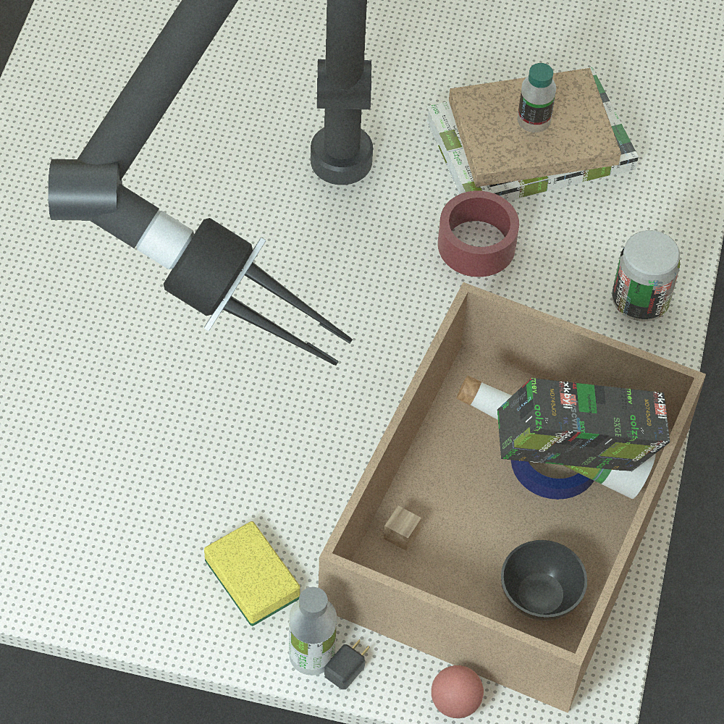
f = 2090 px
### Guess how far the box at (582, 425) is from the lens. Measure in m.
about 2.24 m

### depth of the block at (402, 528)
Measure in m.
about 2.35 m

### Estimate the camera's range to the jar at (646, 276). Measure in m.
about 2.48 m

